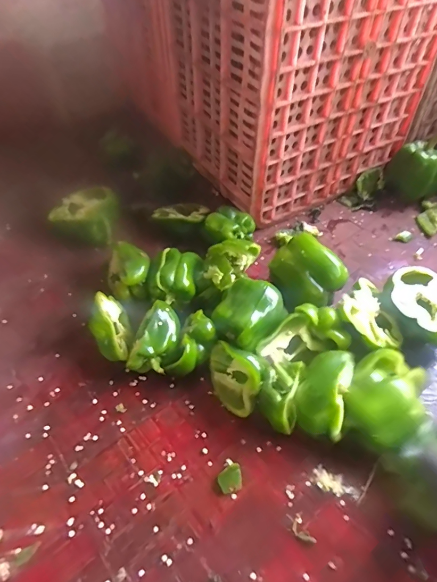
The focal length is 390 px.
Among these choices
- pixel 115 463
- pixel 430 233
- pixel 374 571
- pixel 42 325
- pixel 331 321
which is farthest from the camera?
pixel 430 233

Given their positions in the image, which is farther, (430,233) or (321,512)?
(430,233)

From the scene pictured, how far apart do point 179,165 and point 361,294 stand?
44.8cm

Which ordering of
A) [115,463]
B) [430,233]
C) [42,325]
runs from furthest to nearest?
1. [430,233]
2. [42,325]
3. [115,463]

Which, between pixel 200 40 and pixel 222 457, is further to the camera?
pixel 200 40

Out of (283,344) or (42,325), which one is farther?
(42,325)

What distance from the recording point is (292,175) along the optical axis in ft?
2.075

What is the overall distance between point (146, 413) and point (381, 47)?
0.605 metres

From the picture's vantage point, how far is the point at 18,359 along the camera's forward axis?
0.509 metres

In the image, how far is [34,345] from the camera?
527 mm

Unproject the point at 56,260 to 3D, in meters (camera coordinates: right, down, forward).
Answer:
(-0.265, -0.050, 0.642)

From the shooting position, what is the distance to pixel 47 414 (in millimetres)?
458

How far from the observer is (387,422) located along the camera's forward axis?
394mm

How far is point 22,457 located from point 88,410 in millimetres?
79

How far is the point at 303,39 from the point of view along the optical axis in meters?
0.472

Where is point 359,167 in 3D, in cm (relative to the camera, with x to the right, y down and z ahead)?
(26.9, -23.6, 73.0)

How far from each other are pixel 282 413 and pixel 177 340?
0.148 meters

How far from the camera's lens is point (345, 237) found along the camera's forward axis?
2.189 feet

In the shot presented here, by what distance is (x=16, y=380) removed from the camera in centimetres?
48.9

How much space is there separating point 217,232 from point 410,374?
13.14 inches

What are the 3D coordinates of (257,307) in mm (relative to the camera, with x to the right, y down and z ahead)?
(46, 19, 455)

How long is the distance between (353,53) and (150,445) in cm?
57.0

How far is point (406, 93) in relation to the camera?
26.09 inches
